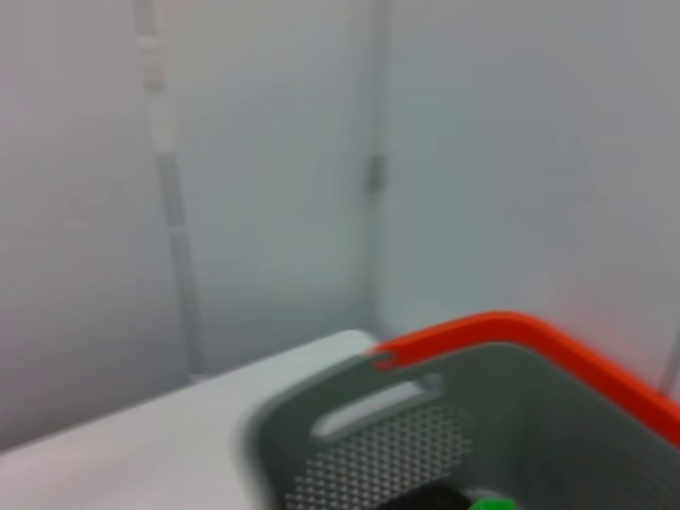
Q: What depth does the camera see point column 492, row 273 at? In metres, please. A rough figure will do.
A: Close to 0.62 m.
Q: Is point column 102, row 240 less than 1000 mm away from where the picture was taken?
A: yep
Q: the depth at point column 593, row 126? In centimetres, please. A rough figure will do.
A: Looks like 47 cm.
